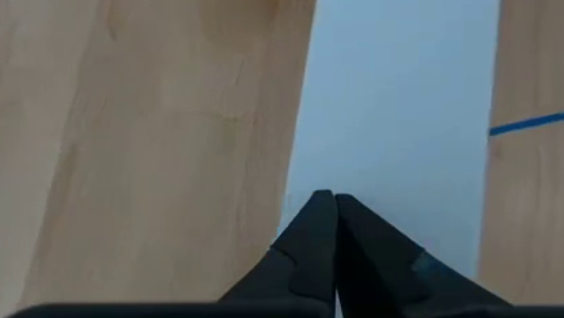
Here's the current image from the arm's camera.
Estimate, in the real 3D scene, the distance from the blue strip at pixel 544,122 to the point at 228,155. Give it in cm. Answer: 14.4
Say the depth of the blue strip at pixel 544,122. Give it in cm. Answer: 18.9
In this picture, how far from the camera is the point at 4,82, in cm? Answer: 24.9
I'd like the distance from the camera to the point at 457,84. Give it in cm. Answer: 11.6
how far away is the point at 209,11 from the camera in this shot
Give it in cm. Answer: 23.8
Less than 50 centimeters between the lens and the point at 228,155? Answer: yes
